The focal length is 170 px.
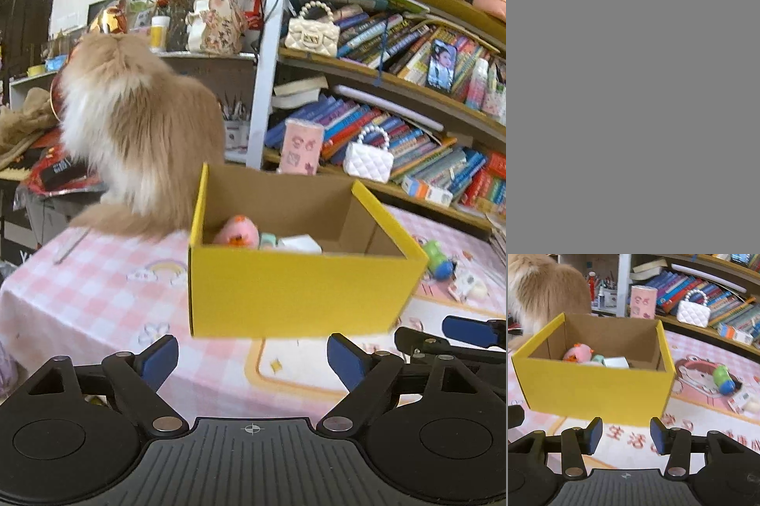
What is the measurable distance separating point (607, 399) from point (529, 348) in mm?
166

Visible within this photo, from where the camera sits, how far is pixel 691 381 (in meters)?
0.42

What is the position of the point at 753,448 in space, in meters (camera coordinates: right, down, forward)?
(0.244, 0.138, 0.272)

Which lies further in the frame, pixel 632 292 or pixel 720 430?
pixel 632 292

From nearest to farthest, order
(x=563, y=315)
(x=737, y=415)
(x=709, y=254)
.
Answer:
(x=737, y=415) < (x=563, y=315) < (x=709, y=254)

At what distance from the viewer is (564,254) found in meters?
0.73

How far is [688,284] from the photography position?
621 millimetres

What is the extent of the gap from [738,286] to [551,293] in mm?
669

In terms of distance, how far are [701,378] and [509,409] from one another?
43.1 centimetres

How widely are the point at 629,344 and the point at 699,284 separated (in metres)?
0.45

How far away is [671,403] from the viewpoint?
354 mm

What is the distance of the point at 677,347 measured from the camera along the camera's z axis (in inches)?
22.33

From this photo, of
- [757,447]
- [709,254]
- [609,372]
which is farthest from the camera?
[709,254]

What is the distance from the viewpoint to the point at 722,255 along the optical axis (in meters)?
0.49

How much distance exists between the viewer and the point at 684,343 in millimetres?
595

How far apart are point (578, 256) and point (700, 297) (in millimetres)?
759

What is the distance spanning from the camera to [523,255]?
33.4cm

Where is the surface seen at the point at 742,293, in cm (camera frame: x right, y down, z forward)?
(45.9, -35.9, 55.9)

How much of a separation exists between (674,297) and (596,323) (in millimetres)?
433

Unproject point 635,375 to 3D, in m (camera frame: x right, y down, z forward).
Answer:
(0.002, -0.005, 0.228)

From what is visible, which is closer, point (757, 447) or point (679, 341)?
point (757, 447)

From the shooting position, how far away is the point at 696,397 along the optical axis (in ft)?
1.24

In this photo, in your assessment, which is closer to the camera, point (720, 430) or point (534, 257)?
point (720, 430)
